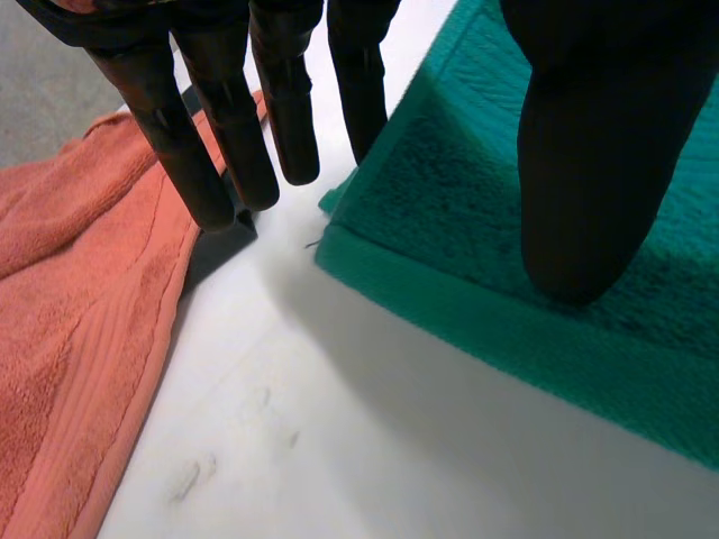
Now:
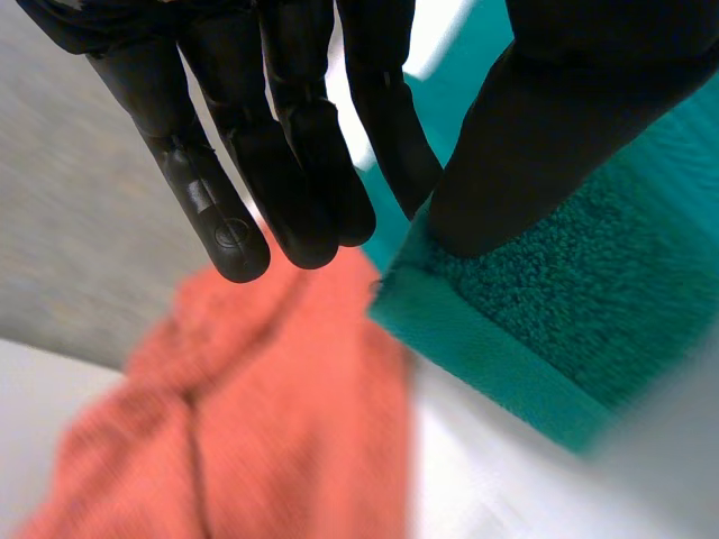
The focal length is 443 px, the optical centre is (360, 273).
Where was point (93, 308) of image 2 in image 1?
out of view
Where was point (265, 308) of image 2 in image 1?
[67, 216]
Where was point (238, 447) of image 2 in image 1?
out of view
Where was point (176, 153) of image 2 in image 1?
moved
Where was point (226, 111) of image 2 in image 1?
moved
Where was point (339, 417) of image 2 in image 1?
[98, 348]
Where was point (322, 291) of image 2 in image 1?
[137, 211]
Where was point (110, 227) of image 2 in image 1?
out of view
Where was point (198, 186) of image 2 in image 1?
moved
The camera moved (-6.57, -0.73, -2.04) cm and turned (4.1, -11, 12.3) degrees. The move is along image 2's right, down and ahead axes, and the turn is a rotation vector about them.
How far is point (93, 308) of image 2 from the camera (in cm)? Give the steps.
Match in image 1: out of view, so can't triangulate
Depth ≈ 63.1 cm
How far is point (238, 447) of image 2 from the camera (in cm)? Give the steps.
Match in image 1: out of view, so can't triangulate
Depth ≈ 28.4 cm
